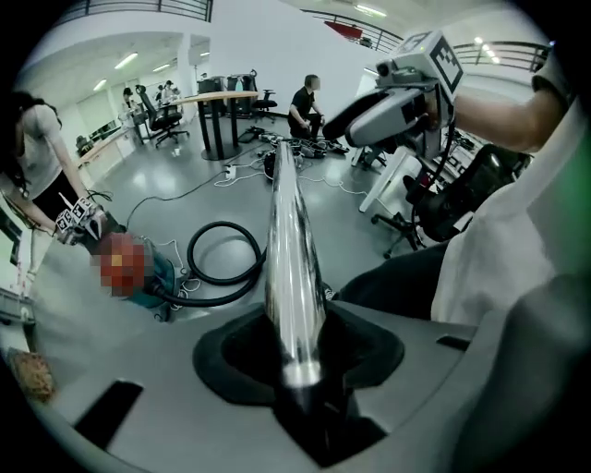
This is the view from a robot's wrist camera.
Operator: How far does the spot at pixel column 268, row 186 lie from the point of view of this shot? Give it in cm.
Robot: 133.9 centimetres.
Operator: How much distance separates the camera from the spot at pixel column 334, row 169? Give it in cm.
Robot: 179.0 centimetres.
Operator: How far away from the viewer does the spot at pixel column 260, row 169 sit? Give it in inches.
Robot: 58.9 inches.
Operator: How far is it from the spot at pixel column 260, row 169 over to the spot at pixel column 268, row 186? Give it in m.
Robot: 0.330 metres.
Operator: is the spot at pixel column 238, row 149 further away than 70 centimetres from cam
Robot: Yes.
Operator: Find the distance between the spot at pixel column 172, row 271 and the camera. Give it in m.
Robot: 0.624 metres.
